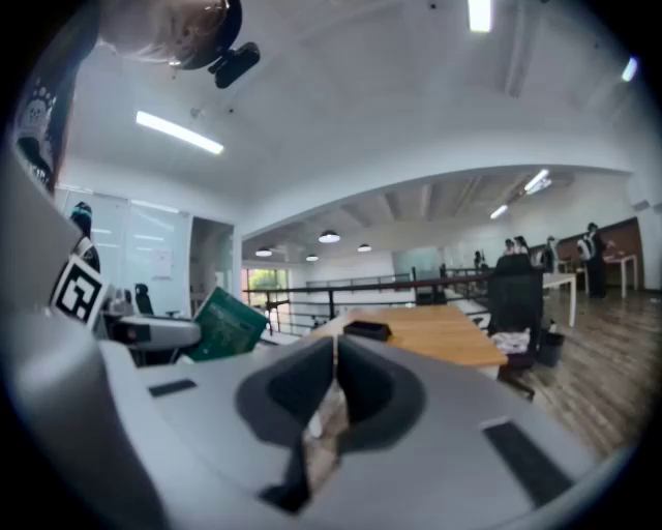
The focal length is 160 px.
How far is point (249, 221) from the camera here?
297.1cm

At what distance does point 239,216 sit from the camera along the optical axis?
2.983 m

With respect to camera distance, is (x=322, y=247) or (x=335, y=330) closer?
(x=335, y=330)

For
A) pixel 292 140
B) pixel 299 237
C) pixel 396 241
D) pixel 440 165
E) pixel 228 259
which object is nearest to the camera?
pixel 440 165

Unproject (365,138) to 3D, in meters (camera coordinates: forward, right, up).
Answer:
(1.881, 0.428, 1.743)

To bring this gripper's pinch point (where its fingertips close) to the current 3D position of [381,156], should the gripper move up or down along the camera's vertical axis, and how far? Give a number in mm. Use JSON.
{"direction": "up", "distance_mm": 1381}

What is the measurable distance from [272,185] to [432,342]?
328.1 cm

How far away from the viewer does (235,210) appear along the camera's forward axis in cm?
292.0

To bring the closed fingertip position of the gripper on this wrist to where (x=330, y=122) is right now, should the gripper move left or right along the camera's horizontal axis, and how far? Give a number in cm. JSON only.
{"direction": "left", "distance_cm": 8.3}

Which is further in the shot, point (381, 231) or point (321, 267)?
point (321, 267)

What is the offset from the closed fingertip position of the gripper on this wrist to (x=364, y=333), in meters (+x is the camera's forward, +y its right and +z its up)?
(0.580, 0.143, -0.297)

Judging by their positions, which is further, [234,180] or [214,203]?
[234,180]

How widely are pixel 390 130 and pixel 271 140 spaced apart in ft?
6.955

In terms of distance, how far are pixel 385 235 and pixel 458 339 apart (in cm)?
636.4

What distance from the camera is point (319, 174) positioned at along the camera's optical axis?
7.234 feet

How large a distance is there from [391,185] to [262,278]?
6716mm

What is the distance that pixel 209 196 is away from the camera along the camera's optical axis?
8.213 ft

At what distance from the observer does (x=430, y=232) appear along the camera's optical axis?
572.7 cm

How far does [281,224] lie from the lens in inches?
102.48

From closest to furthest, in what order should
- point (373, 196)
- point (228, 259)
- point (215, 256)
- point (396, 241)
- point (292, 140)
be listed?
point (373, 196), point (292, 140), point (228, 259), point (215, 256), point (396, 241)

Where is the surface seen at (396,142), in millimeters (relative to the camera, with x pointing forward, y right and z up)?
(1670, 794, 1530)

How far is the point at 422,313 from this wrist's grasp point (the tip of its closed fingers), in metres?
1.266

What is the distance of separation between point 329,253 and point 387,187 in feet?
19.712

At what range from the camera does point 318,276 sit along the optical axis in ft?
25.632

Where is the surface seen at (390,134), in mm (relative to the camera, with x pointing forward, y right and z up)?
(1716, 745, 1711)

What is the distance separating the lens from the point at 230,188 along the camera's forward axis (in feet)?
9.350

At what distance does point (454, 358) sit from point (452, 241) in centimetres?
647.9
